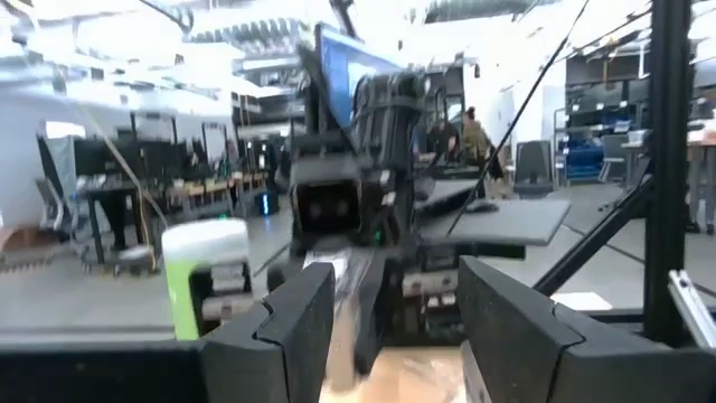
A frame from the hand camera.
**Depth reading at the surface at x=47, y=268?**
4.44 metres

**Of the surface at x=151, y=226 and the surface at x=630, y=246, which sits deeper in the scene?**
the surface at x=151, y=226

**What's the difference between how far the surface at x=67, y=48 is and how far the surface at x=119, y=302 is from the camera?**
1.41 metres

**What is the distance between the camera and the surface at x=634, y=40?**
4.98 metres

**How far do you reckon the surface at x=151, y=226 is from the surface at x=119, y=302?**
1.39 metres

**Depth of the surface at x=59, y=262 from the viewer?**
4.63 metres

